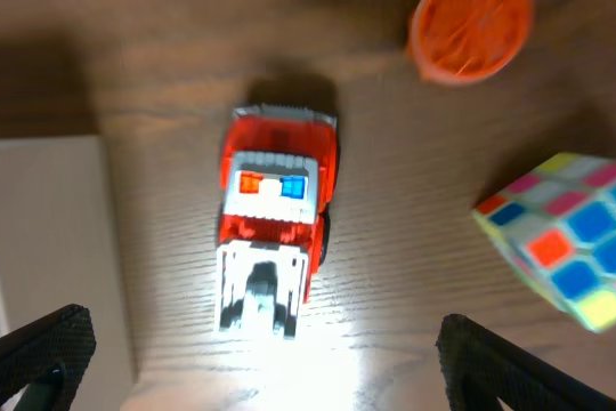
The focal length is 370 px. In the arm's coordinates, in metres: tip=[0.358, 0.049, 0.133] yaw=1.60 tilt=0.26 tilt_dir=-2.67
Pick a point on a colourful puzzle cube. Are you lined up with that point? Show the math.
Colourful puzzle cube: pixel (553, 220)
Spot straight below the gripper: (280, 254)
Offset right in the picture ≈ 0.119 m
Offset up in the picture ≈ 0.016 m
Picture right, in the arm's axes = (cos(yaw), sin(yaw)) = (cos(1.60), sin(1.60)) = (-0.029, 1.000)
Picture up, in the arm's axes = (-sin(yaw), cos(yaw)) = (-1.000, -0.029)
Move = offset right * picture right + offset up * picture up = 0.119 * (-0.029, 1.000) + 0.016 * (-1.000, -0.029) = (-0.019, 0.119) m
New position = tip + move = (0.358, 0.049) + (-0.019, 0.119) = (0.339, 0.168) m
Distance to move = sqrt((-0.019)^2 + 0.119^2) = 0.121 m
Lined up (within 0.02 m)? 0.121 >= 0.02, so no
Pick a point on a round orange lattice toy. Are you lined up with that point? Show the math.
Round orange lattice toy: pixel (469, 33)
Spot straight below the gripper: (280, 254)
Offset right in the picture ≈ 0.085 m
Offset up in the picture ≈ 0.100 m
Picture right, in the arm's axes = (cos(yaw), sin(yaw)) = (cos(1.60), sin(1.60)) = (-0.029, 1.000)
Picture up, in the arm's axes = (-sin(yaw), cos(yaw)) = (-1.000, -0.029)
Move = offset right * picture right + offset up * picture up = 0.085 * (-0.029, 1.000) + 0.100 * (-1.000, -0.029) = (-0.102, 0.082) m
New position = tip + move = (0.358, 0.049) + (-0.102, 0.082) = (0.256, 0.131) m
Distance to move = sqrt((-0.102)^2 + 0.082^2) = 0.131 m
Lined up (within 0.02 m)? 0.131 >= 0.02, so no
